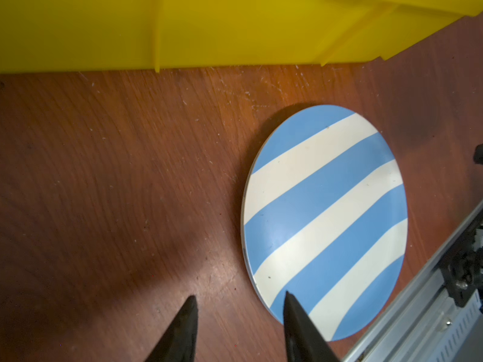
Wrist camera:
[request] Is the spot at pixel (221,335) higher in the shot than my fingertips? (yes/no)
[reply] No.
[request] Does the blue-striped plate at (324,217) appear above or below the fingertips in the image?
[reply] Above.
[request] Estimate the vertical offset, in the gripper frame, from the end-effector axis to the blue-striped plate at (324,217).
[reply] Down: 2.5 centimeters.
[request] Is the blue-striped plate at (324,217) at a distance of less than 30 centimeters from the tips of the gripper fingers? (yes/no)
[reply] Yes.
